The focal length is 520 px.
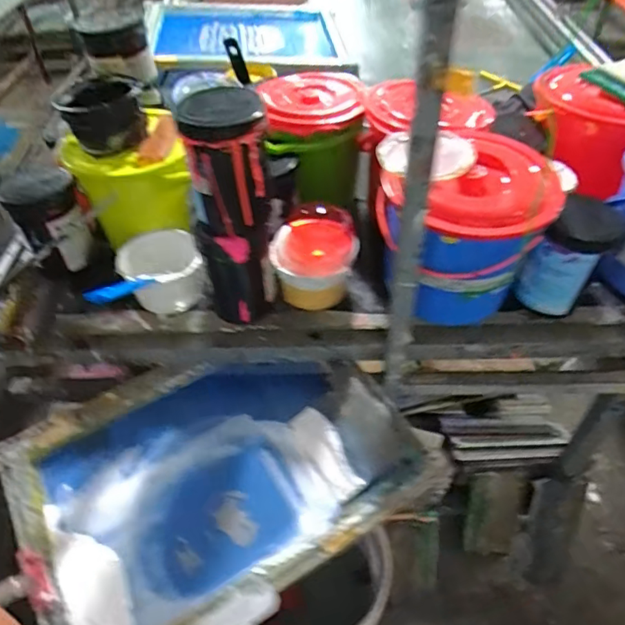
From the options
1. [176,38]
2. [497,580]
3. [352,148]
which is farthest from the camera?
[176,38]

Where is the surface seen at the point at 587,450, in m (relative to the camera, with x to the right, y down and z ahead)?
(0.571, 0.287, 1.089)

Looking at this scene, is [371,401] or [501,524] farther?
[501,524]

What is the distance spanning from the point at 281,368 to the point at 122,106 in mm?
462

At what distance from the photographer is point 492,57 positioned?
138.3 centimetres

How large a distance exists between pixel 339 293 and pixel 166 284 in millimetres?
267

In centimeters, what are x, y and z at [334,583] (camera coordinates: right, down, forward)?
(4.9, 59.2, 114.5)

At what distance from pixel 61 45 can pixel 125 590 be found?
219.0 cm

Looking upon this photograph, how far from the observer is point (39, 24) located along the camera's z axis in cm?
204.9

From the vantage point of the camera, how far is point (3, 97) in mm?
2041

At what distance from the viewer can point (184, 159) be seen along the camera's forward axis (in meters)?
0.752

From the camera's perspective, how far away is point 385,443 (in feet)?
2.526

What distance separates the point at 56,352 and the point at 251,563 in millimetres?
440

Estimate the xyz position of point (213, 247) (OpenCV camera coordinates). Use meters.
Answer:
(-0.136, -0.089, 0.721)

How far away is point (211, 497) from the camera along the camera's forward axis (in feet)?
2.507

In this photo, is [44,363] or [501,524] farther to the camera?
[501,524]

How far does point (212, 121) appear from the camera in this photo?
60.9 centimetres

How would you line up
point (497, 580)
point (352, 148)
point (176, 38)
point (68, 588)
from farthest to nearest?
point (176, 38) > point (497, 580) > point (352, 148) > point (68, 588)

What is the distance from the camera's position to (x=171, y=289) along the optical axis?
81.7 centimetres

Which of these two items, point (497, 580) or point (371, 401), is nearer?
point (371, 401)

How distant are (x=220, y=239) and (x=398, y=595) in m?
0.936

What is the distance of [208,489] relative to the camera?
30.37 inches

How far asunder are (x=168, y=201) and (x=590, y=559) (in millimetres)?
1286
